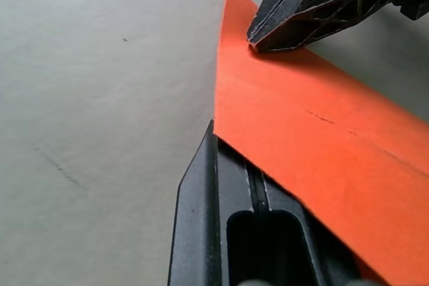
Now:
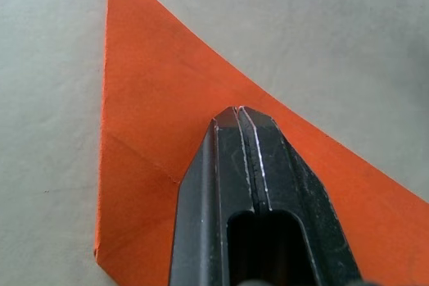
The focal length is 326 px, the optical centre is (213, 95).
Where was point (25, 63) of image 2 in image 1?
[161, 37]
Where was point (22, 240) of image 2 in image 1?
[147, 178]
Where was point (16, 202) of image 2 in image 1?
[145, 147]
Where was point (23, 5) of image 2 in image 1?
out of view
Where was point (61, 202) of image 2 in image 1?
[181, 155]
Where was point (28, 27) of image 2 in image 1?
[165, 9]
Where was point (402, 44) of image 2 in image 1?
out of view
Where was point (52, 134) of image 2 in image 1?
[178, 99]
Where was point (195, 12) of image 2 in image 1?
hidden
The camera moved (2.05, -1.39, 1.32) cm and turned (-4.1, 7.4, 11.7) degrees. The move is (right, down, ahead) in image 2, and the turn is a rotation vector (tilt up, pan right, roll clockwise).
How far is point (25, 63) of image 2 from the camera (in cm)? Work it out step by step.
Match in image 1: (161, 37)
Lens distortion: small
Corrected for the turn = (161, 37) rotated by (4.1, -7.4, -11.7) degrees = (102, 27)
Parallax in x = 102 - 25 = 77 px
Pixels from centre = 102 - 213 = -111 px
Depth = (focal length * move right - pixels from centre * move ahead) / parallax = (326 * 2.05 - (-111) * 1.32) / 77 = (668.3 - (-146.52)) / 77 = 814.82 / 77 = 10.6 cm
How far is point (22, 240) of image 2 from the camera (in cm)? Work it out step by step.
Match in image 1: (147, 178)
Lens distortion: small
Corrected for the turn = (147, 178) rotated by (4.1, -7.4, -11.7) degrees = (120, 172)
Parallax in x = 120 - 22 = 98 px
Pixels from centre = 120 - 213 = -93 px
Depth = (focal length * move right - pixels from centre * move ahead) / parallax = (326 * 2.05 - (-93) * 1.32) / 98 = (668.3 - (-122.76)) / 98 = 791.06 / 98 = 8.1 cm
